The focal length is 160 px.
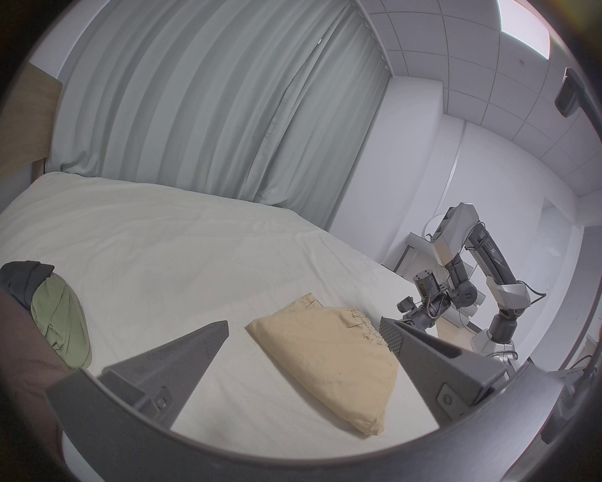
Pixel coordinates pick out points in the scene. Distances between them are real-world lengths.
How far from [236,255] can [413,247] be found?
2.305m

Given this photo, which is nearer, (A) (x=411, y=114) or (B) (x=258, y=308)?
(B) (x=258, y=308)

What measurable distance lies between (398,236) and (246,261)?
8.155 feet

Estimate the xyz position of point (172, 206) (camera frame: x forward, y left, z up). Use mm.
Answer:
(571, 544, 147)

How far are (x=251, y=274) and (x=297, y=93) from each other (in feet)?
4.454

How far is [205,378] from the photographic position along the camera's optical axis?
152 millimetres

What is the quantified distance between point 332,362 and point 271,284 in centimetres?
24.1

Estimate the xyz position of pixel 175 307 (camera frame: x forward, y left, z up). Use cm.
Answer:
(22.3, 21.3, -11.1)

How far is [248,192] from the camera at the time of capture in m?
1.253

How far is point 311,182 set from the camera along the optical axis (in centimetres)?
163.5

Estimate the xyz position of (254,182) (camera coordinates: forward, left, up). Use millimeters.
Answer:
(1230, 367, 471)

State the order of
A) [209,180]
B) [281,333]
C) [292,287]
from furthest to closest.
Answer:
1. [209,180]
2. [292,287]
3. [281,333]

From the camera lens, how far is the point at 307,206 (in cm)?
184.7

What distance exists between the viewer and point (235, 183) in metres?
1.177

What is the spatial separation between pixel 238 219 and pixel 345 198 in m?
1.700

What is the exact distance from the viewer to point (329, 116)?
4.356 ft

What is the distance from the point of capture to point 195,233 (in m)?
0.467

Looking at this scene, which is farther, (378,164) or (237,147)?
(378,164)

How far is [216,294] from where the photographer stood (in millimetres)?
294

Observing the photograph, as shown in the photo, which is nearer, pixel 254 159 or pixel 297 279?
pixel 297 279

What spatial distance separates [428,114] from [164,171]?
2.822m

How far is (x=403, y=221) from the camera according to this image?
7.172ft

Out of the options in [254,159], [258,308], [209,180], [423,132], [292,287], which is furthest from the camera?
[423,132]
